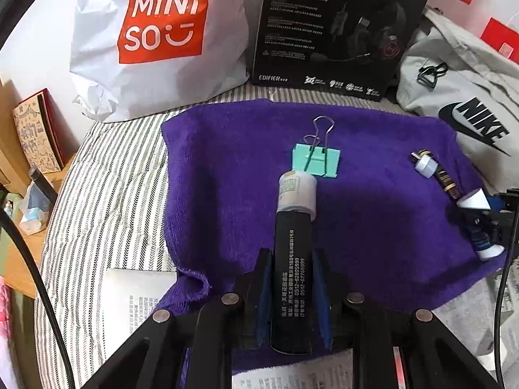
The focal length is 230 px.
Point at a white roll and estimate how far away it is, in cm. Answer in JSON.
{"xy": [297, 186], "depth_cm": 16.5}
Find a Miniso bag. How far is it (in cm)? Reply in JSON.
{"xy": [160, 35], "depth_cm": 13.6}
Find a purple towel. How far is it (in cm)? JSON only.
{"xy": [383, 230], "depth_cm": 19.0}
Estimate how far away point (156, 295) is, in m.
0.129
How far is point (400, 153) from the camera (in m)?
0.257
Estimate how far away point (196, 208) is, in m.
0.149
